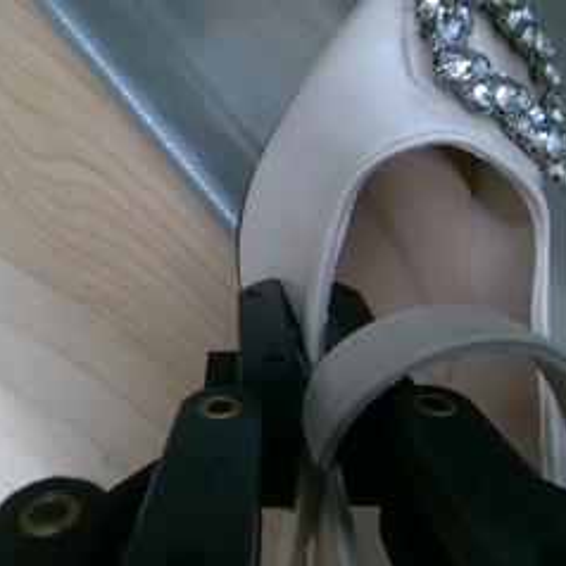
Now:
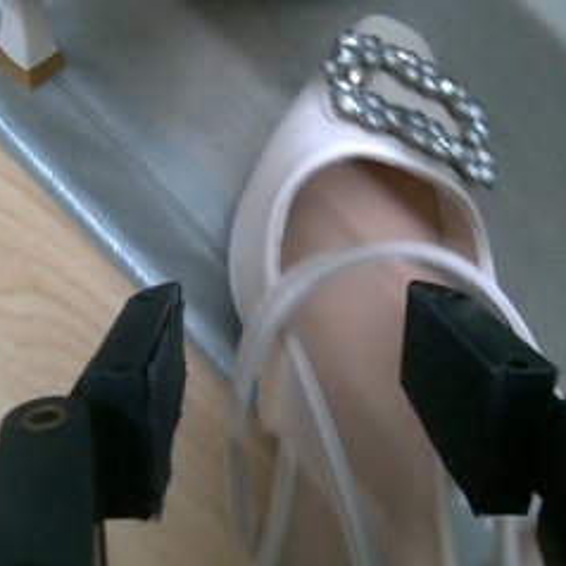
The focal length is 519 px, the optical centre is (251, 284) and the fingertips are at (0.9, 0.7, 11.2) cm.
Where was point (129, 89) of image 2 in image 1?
out of view
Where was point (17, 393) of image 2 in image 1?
[59, 248]
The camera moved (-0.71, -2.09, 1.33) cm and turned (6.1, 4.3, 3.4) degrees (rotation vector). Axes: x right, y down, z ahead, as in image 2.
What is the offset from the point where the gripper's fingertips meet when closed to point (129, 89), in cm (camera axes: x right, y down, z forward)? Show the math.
In image 1: out of view, so can't triangulate
Depth by eye ≈ 17.4 cm
Right of the camera = (x − centre x) × depth / focal length = (129 − 251) × 17.4 / 519 = -4.1 cm
Down from the camera = (y − centre y) × depth / focal length = (89 − 284) × 17.4 / 519 = -6.5 cm
Offset = (right, down, depth) − fingertips = (-4.1, -6.5, 17.4) − (0.9, 0.7, 11.2) = (-5.0, -7.2, 6.2) cm
Between the fingers? no
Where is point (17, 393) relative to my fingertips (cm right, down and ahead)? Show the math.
In image 1: (59, 248)
Lens distortion: small
Without the rotation = (59, 248) rotated by (-6.1, -4.3, -3.4) degrees = (13, 316)
Disparity in y = 316 − 393 = -77 px
Pixels from centre = 316 − 284 = 32 px
Depth = (focal length × move down − pixels from centre × move ahead) / disparity = (519 × (-2.09) − 32 × 1.33) / (-77) = (-1084.71 − 42.56) / (-77) = -1127.27 / (-77) = 14.6 cm
Right of the camera = (x − centre x) × depth / focal length = (17 − 251) × 14.6 / 519 = -6.6 cm
Down from the camera = (y − centre y) × depth / focal length = (393 − 284) × 14.6 / 519 = 3.1 cm
Offset = (right, down, depth) − fingertips = (-6.6, 3.1, 14.6) − (0.9, 0.7, 11.2) = (-7.5, 2.4, 3.4) cm
Between the fingers? no
